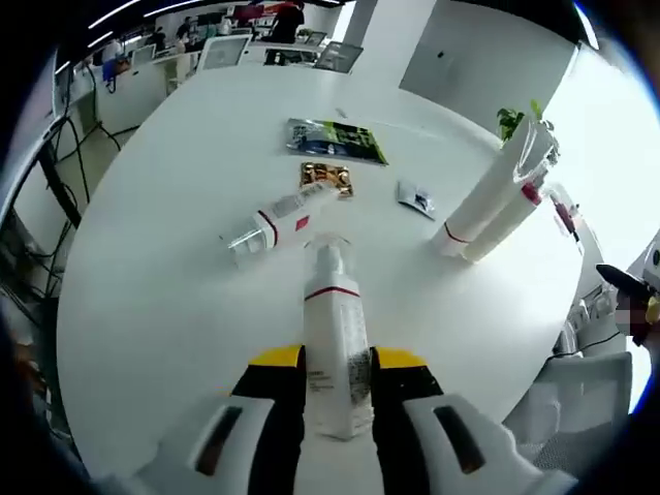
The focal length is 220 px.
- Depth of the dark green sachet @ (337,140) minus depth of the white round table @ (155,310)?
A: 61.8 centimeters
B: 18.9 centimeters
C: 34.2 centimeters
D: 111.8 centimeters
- B
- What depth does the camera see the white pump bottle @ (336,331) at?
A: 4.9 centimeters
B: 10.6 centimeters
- B
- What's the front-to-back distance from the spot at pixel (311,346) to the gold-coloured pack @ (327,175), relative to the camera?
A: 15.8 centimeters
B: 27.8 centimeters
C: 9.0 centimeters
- A
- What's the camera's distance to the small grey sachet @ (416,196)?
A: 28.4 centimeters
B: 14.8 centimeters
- A
